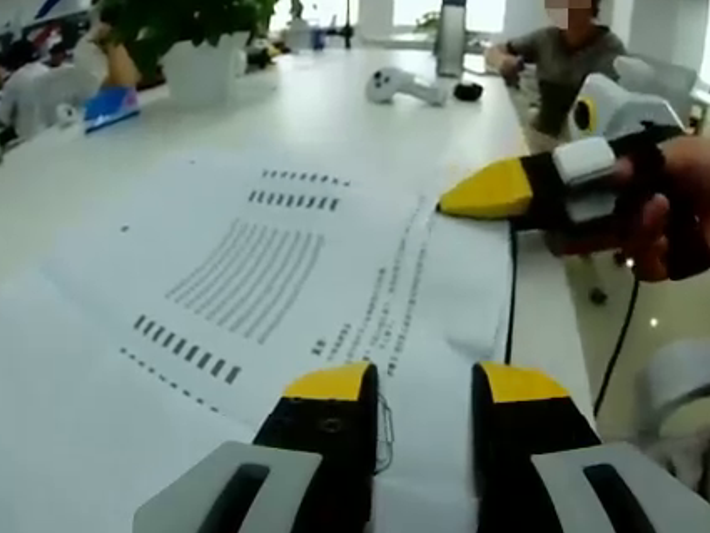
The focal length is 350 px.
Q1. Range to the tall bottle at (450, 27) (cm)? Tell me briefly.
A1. Looks like 67.7cm.

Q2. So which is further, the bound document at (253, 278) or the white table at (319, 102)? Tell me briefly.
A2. The farther one is the white table.

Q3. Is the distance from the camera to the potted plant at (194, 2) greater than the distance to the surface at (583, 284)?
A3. No

